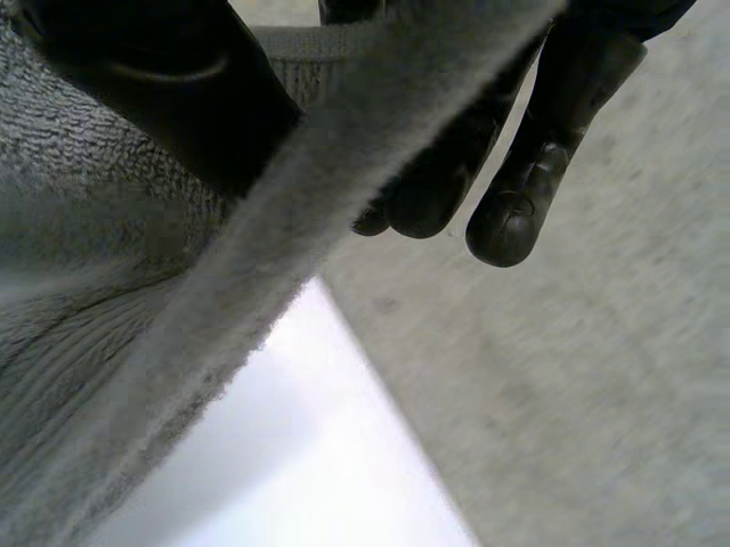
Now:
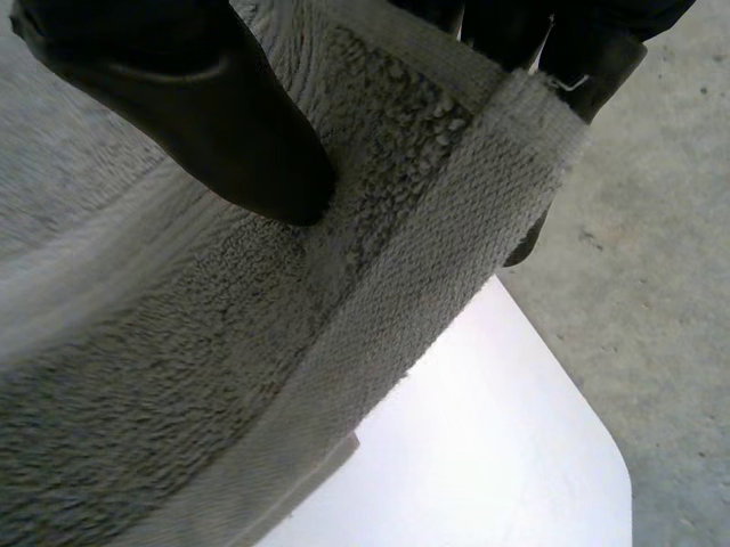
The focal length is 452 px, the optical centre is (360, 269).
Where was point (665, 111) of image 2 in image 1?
[552, 334]
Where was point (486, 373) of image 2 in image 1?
out of view
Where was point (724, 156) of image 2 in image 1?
[594, 378]
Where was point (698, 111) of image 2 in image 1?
[575, 339]
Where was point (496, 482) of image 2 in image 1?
out of view
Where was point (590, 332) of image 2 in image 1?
[495, 506]
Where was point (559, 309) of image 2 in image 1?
[470, 483]
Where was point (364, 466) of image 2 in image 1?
out of view
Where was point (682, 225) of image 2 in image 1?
[566, 427]
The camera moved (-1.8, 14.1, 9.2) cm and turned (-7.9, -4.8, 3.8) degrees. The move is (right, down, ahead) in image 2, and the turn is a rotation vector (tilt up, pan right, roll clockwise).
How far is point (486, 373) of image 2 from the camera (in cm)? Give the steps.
In image 1: out of view, so can't triangulate
Depth ~ 37.1 cm
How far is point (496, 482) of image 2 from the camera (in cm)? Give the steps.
In image 1: out of view, so can't triangulate
Depth ~ 29.3 cm
